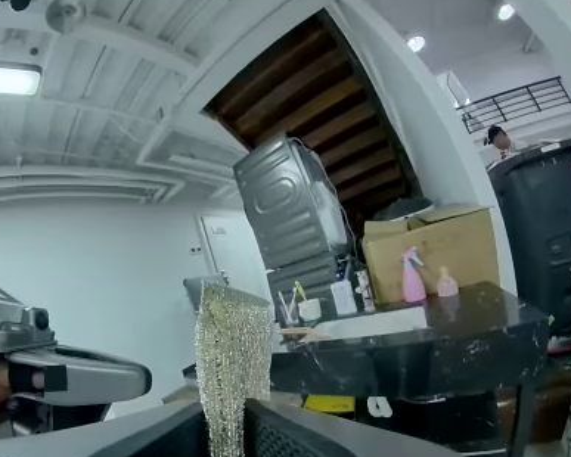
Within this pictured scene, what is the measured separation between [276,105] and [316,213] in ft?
4.053

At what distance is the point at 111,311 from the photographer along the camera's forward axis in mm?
1613

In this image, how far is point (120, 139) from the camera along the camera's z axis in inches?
75.18

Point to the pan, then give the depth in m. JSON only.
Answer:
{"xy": [369, 326], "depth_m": 0.842}

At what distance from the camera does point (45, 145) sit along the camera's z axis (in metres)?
1.361

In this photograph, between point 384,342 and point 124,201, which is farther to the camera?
point 124,201

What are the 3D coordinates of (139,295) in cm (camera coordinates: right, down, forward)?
(-151.4, 65.2, 192.6)

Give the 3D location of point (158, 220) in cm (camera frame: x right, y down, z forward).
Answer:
(-156.6, -16.2, 254.6)

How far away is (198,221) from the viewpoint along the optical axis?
3.109 m

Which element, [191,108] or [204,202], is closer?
[191,108]

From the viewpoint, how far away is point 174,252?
2.545 metres

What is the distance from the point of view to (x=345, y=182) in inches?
111.06

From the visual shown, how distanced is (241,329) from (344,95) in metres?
2.353

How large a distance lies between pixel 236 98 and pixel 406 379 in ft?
7.436

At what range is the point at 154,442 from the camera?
0.041 meters

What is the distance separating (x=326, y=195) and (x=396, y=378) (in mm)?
1222

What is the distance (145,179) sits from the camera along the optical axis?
2.160 metres

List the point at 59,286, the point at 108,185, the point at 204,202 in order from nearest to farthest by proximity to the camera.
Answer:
1. the point at 59,286
2. the point at 108,185
3. the point at 204,202
